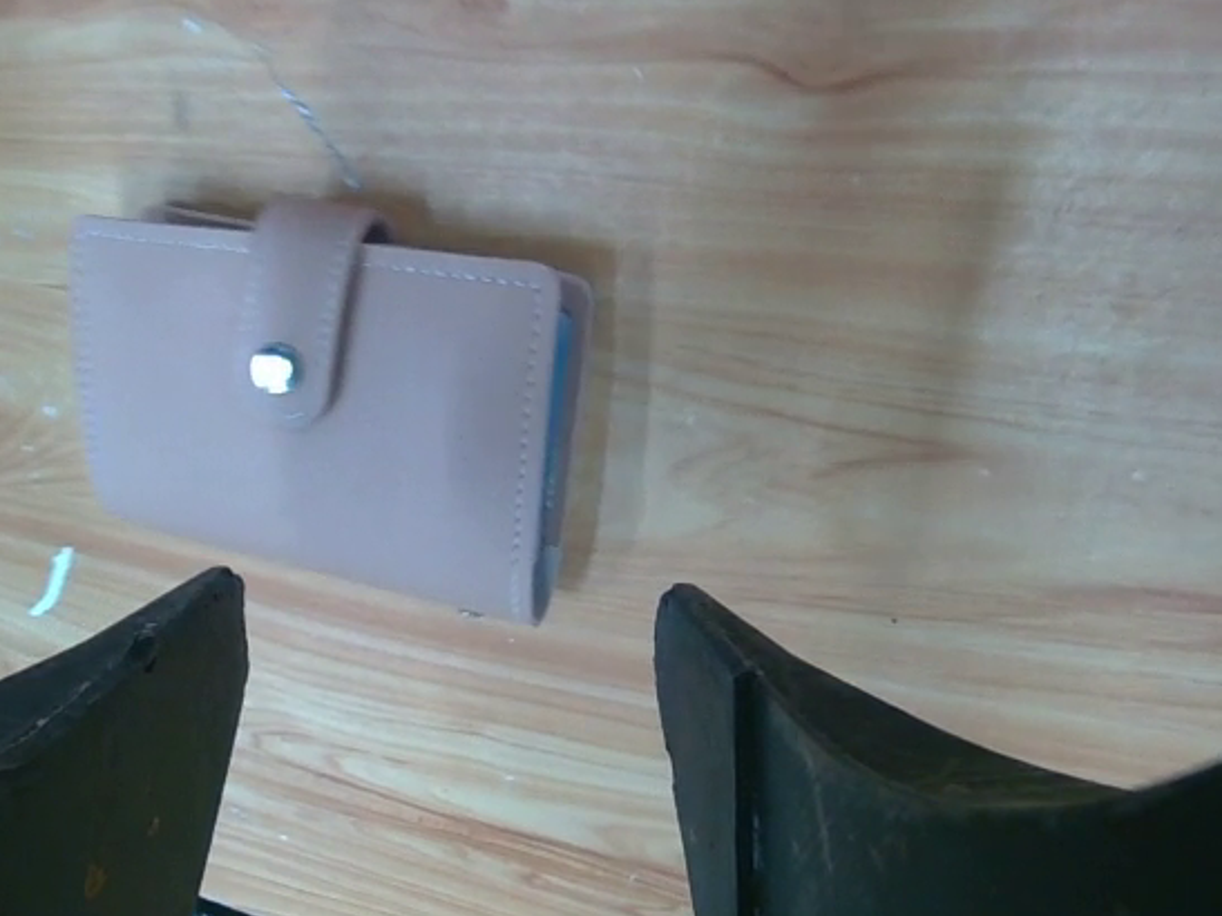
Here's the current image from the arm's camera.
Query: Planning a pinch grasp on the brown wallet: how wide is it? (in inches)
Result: 3.0 inches
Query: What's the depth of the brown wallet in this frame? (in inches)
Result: 7.3 inches
